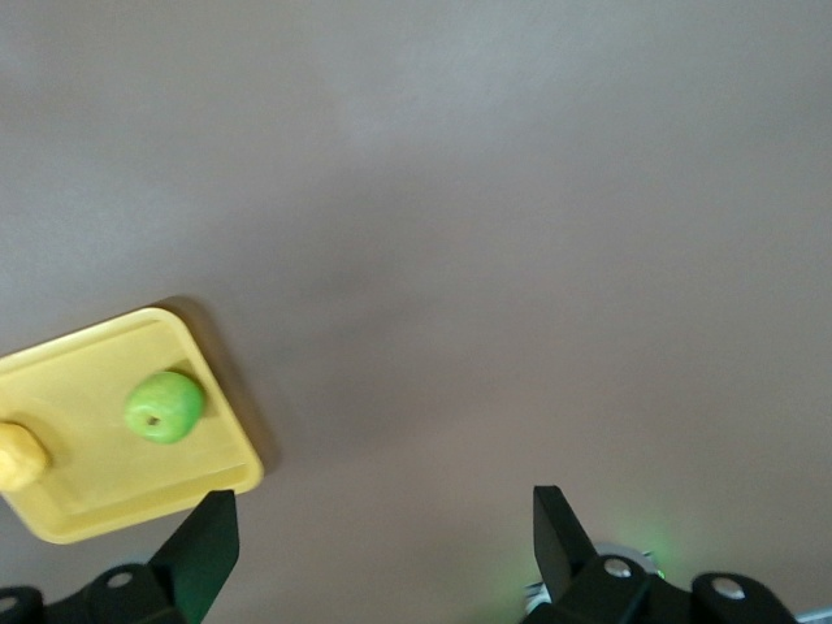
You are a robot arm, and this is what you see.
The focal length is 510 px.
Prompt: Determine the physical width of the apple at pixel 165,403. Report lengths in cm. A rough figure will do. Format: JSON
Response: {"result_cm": 8}

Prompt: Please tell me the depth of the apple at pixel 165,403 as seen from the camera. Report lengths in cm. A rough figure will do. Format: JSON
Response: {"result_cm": 56}

